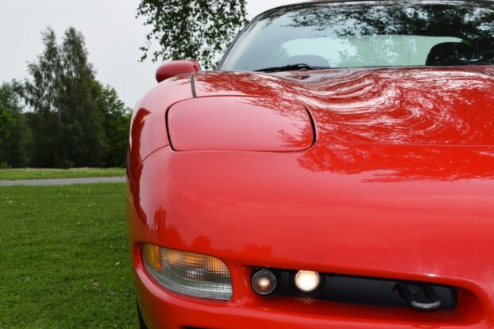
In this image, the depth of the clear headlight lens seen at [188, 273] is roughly 7.0 feet.
